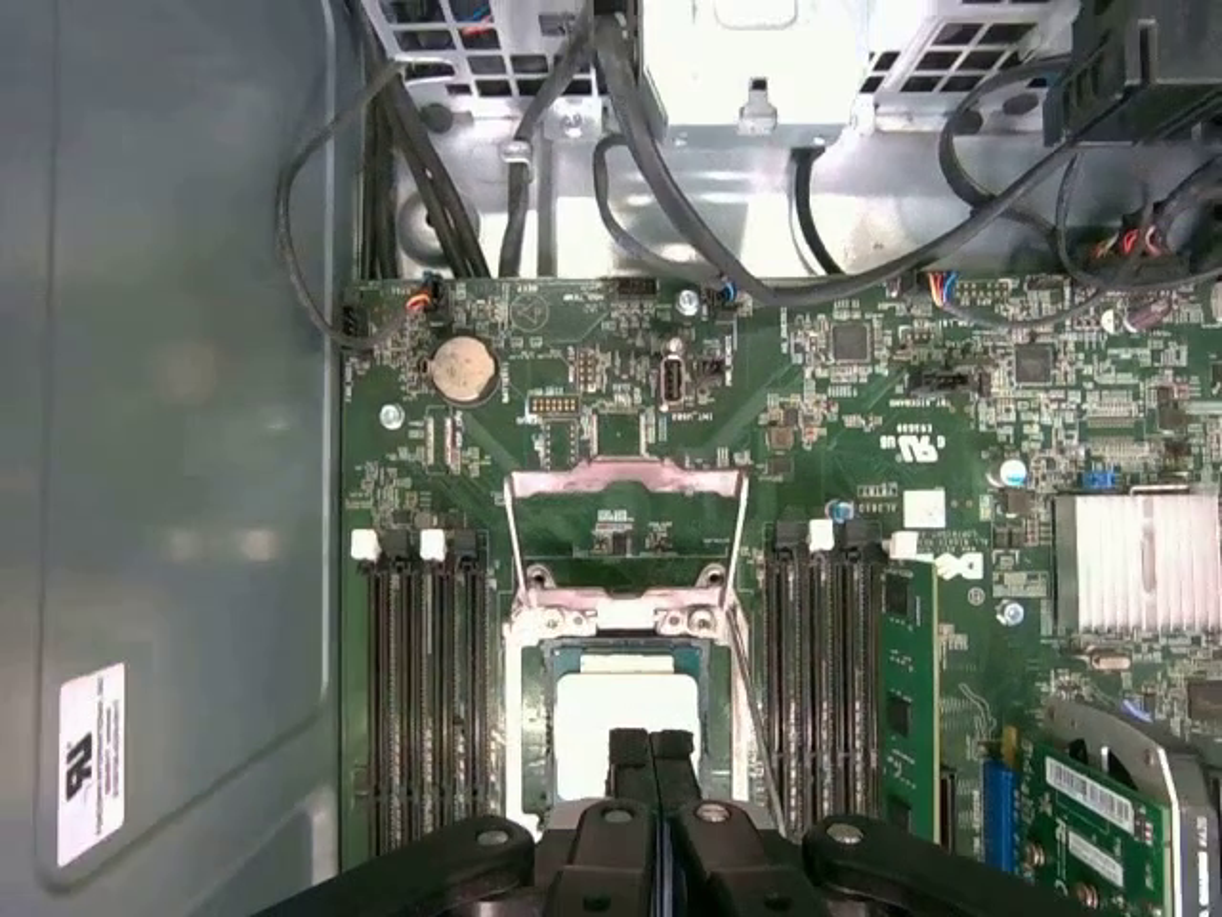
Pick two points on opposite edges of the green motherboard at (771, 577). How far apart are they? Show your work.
True span ≈ 23.4 cm
Edges: (343, 570), (1106, 583)
Apparent span = sqrt((1106 - 343)^2 + (583 - 570)^2) = 763 px
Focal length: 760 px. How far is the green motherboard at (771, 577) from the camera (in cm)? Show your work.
Depth = focal length * true span / apparent span = 760 * 23.4 / 763 = 23.3 cm
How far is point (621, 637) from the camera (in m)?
0.23
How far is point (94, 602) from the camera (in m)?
0.13
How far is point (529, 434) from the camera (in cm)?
24.1
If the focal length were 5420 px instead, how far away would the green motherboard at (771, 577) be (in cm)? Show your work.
Depth = focal length * true span / apparent span = 5420 * 23.4 / 763 = 166.2 cm
